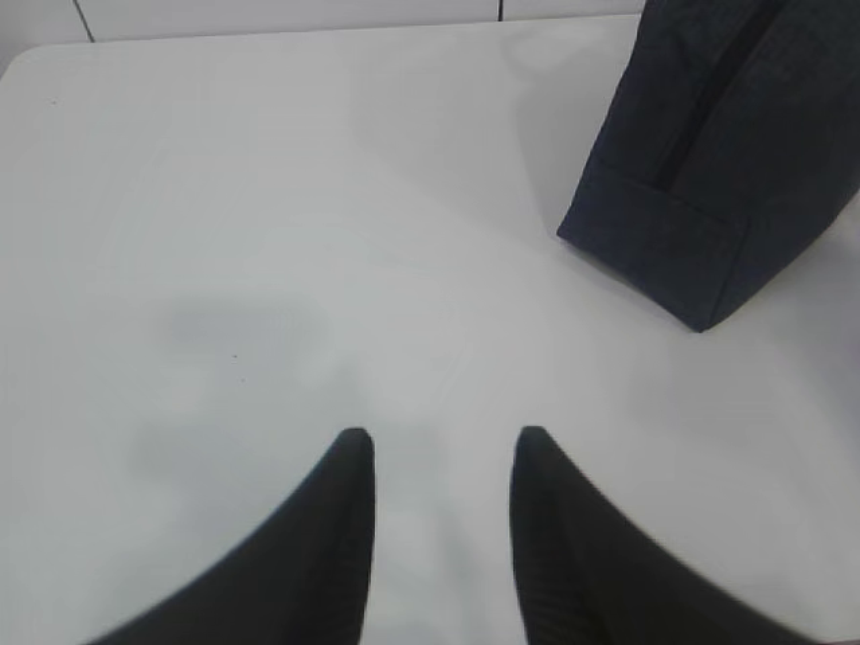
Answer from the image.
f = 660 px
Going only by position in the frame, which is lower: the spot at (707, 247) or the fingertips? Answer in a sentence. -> The fingertips are lower in the frame.
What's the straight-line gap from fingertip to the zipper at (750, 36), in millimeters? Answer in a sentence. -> From the end effector fingertips to the zipper at (750, 36) it is 306 mm.
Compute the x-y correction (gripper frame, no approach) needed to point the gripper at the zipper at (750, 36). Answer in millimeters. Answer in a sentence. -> The alignment correction needed for the zipper at (750, 36) in the gripper's frame is 154 mm right and 76 mm up.
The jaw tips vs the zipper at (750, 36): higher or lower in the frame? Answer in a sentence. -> In the frame, the jaw tips appear lower than the zipper at (750, 36).
